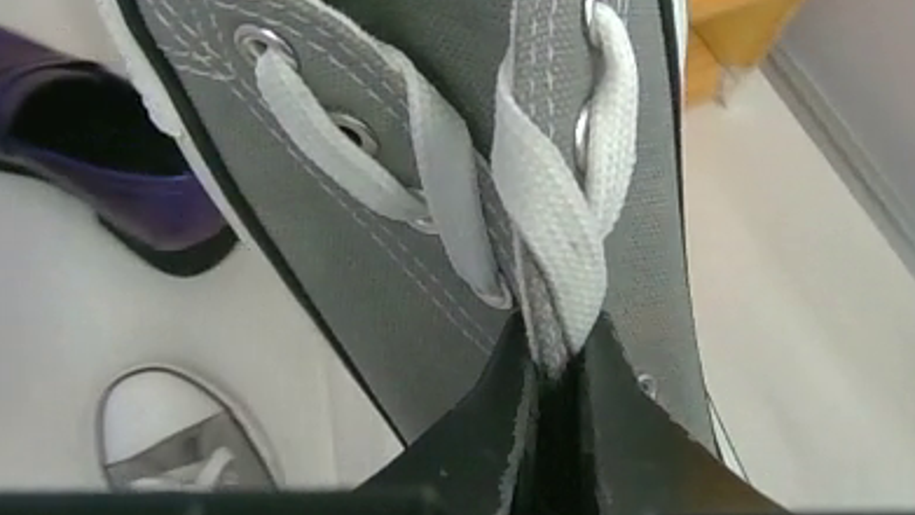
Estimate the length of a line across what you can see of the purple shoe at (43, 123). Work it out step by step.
True size ≈ 8.4 cm
Endpoints: (16, 171), (80, 59)
Size in pixels = sqrt((80 - 16)^2 + (171 - 59)^2) = 129 px
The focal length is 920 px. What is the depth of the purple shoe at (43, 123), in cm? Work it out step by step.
Distance = focal length * true size / size in pixels = 920 * 8.4 / 129 = 59.9 cm
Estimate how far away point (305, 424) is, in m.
0.610
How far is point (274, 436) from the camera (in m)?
0.600
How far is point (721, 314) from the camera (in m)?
0.736
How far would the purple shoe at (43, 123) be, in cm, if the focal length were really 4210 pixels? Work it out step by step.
Distance = focal length * true size / size in pixels = 4210 * 8.4 / 129 = 274.1 cm
